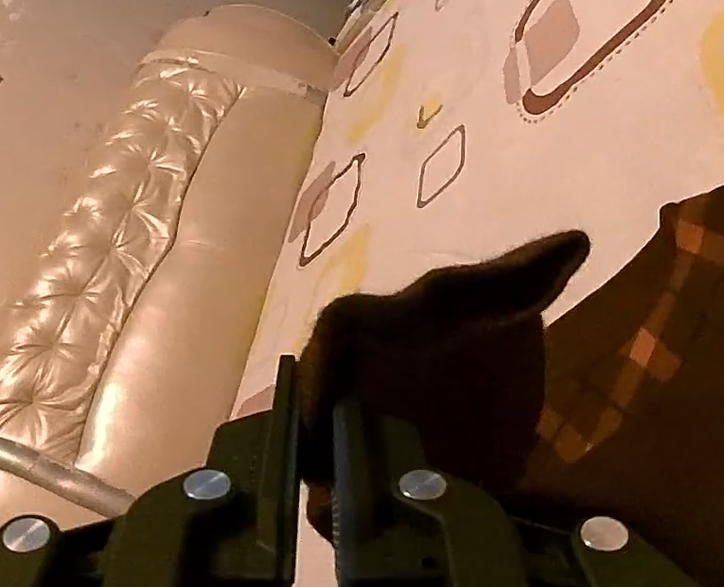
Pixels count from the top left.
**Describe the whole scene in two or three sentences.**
A dark two-jawed gripper is holding a piece of dark brown fabric, part of which has an orange and brown checked pattern. Behind it is a pale sheet printed with outlined diamond shapes and patches of brown and yellow. On the left is a shiny, cream padded piece with a tufted section, which looks like part of a bed.

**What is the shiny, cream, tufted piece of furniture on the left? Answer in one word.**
Headboard

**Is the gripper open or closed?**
It is nearly closed, with its jaws pinching dark brown fabric.

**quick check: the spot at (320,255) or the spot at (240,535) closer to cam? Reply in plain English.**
Between the spot at (320,255) and the spot at (240,535), the one that comes first in depth is the spot at (240,535).

